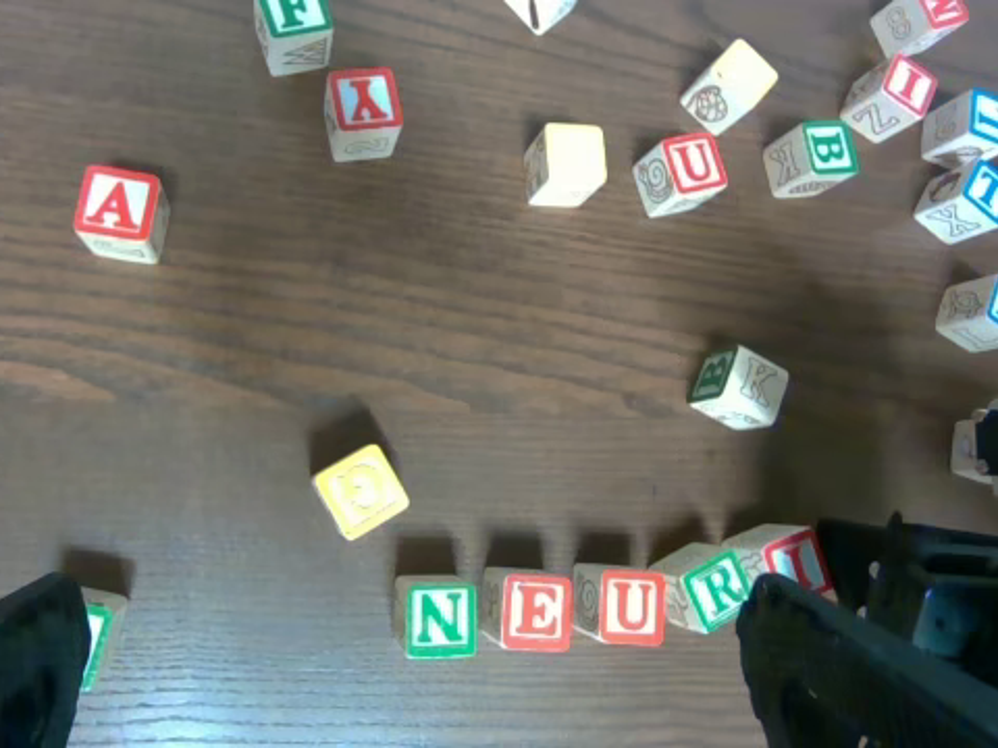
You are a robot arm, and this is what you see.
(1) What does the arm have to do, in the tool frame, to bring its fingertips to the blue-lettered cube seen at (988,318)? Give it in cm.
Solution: 31.0 to the right; 5.8 down; 26.4 forward
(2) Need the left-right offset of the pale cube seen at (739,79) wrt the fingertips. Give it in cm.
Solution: 17.2 to the right
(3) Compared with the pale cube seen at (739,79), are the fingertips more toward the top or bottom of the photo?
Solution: bottom
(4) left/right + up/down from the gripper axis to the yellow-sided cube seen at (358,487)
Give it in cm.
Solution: 2.0 to the left; 9.2 down
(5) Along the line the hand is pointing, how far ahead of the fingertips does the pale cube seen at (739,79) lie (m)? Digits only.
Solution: 0.310
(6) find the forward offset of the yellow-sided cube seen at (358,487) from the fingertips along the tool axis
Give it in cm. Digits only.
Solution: 15.9
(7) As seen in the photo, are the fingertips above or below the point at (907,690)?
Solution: above
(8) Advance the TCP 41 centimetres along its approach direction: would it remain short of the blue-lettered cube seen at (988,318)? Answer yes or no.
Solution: no
